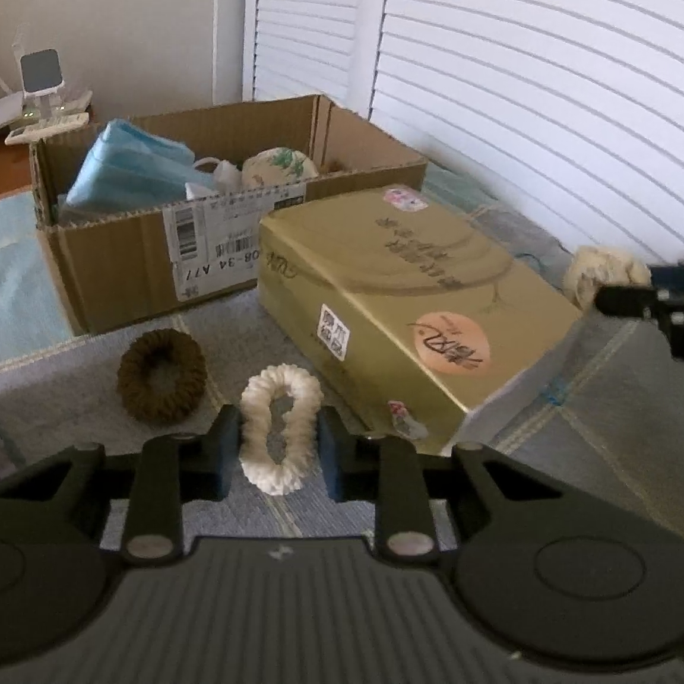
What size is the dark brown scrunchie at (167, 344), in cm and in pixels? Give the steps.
Actual size ≈ 4.0 cm
Opposite edges: (119, 367), (205, 385)
Apparent size = √((205 − 119)² + (385 − 367)²) = 88 px
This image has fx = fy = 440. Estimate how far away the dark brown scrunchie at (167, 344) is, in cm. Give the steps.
Depth = focal length × actual size / apparent size = 440 × 4.0 / 88 = 20.0 cm
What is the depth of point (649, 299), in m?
0.16
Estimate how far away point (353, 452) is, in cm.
10.5
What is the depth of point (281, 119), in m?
0.33
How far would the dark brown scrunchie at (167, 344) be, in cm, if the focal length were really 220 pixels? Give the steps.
Depth = focal length × actual size / apparent size = 220 × 4.0 / 88 = 10.0 cm
